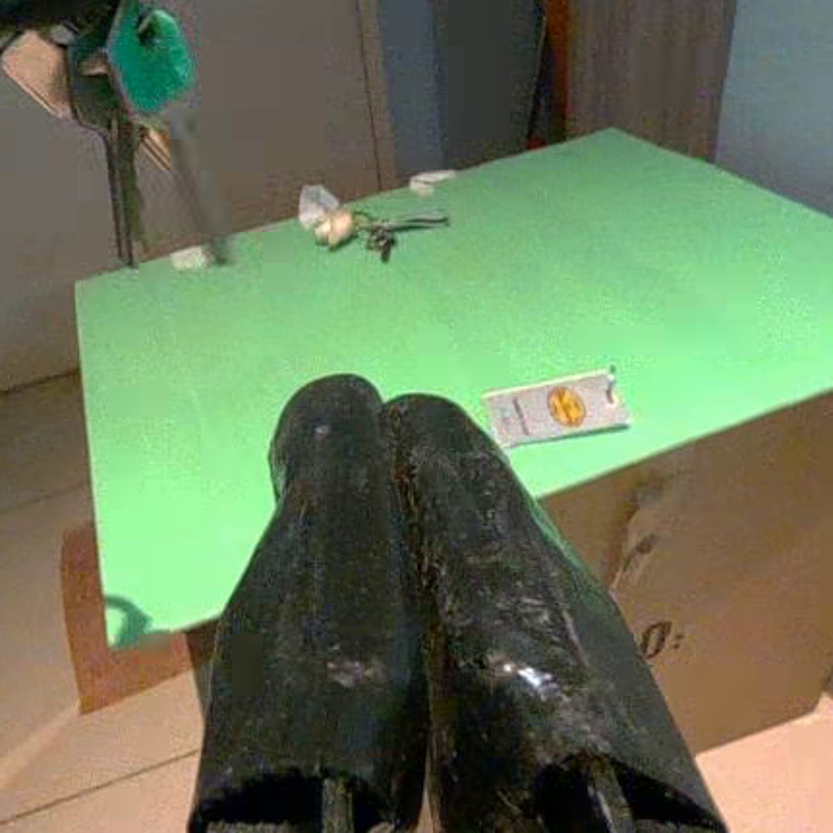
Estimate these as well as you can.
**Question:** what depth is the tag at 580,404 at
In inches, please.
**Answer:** About 19.0in from the camera.

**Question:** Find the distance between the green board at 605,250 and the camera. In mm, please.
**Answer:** Somewhere near 630mm.

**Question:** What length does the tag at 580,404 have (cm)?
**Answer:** Maybe 8.1cm.

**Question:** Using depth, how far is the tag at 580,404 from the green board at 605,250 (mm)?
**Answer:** Around 204mm, point to point.

